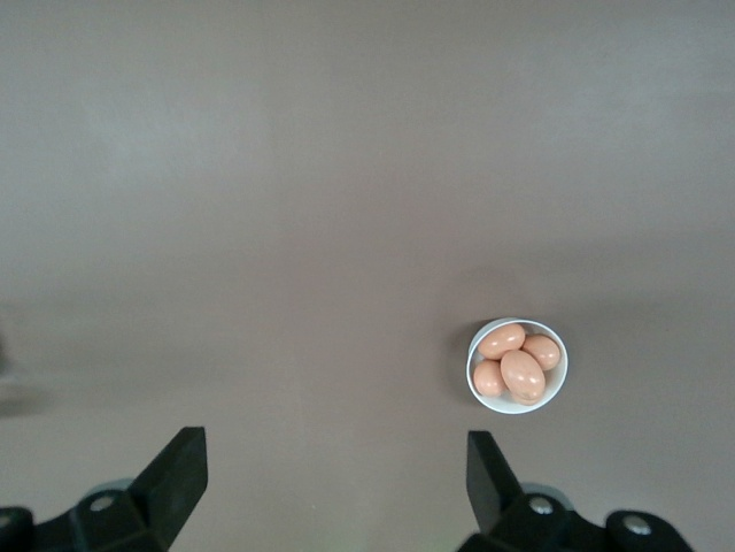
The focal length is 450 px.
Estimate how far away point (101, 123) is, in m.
0.501
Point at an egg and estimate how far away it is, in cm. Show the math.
Pixel: (503, 339)
Edges: (480, 353), (524, 330)
Size in pixels = √((524 - 480)² + (353 - 330)²) = 50 px
True size ≈ 5.7 cm
Distance from the camera = focal length × true size / size in pixels = 450 × 5.7 / 50 = 51.3 cm
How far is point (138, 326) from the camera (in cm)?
55.5
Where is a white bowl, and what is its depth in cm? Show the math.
Pixel: (501, 403)
Edges: (466, 365), (567, 365)
Size in pixels = 567 - 466 = 101 px
True size ≈ 11.8 cm
Distance from the camera = focal length × true size / size in pixels = 450 × 11.8 / 101 = 52.6 cm
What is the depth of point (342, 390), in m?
0.572
